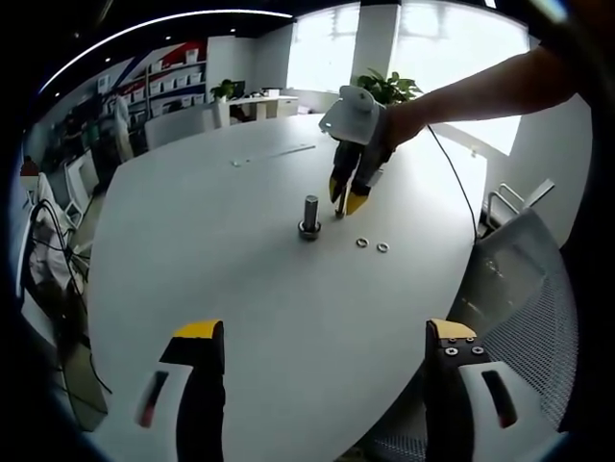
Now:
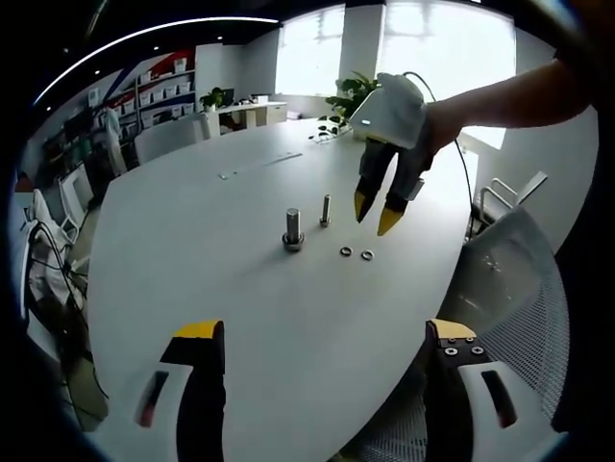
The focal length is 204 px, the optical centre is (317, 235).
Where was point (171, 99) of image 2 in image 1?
[181, 89]
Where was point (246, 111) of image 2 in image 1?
[257, 103]
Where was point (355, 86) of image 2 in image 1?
[369, 82]
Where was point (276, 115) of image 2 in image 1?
[286, 108]
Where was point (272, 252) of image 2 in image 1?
[285, 240]
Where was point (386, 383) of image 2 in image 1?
[400, 378]
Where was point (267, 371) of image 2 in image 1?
[278, 362]
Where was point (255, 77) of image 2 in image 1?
[266, 70]
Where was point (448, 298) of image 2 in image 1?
[459, 296]
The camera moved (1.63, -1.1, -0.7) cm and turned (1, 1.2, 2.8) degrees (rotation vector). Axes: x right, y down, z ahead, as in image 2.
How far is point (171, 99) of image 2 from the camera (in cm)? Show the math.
Match in image 1: (181, 89)
Lens distortion: too large to triangulate
Depth ~ 257.0 cm
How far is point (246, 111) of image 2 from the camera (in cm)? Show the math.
Match in image 1: (257, 103)
Lens distortion: too large to triangulate
Depth ~ 250.0 cm
